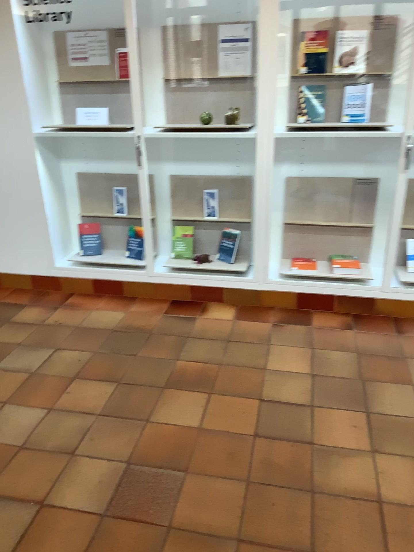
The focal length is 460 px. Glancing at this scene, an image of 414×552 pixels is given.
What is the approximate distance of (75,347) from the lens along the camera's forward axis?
274 centimetres

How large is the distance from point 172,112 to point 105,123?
477 mm

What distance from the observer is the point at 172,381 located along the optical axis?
7.89ft

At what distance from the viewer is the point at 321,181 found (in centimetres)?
316

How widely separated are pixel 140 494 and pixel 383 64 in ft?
8.92

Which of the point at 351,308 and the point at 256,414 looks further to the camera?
the point at 351,308

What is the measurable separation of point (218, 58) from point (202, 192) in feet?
2.91

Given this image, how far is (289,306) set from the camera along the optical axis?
3.12 meters

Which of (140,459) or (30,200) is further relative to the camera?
(30,200)

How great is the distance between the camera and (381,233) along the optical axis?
3096mm

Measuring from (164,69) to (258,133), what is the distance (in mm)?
759

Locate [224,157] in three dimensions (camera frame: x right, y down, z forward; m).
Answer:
(0.13, -0.79, 3.24)

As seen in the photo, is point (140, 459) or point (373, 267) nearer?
point (140, 459)

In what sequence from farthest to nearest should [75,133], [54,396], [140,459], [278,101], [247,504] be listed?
[75,133]
[278,101]
[54,396]
[140,459]
[247,504]

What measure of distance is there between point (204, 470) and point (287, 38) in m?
2.50

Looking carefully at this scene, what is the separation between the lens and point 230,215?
3.37m

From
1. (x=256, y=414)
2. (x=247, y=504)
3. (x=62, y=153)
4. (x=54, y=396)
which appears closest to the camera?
(x=247, y=504)

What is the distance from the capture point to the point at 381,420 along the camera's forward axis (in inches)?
82.8

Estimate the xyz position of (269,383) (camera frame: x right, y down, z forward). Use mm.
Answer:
(327, 588, 2367)

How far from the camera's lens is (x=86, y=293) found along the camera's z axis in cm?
337

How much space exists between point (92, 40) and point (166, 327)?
6.48 feet

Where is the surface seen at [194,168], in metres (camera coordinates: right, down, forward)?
(-0.09, -0.73, 3.29)

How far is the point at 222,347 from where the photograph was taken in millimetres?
2697
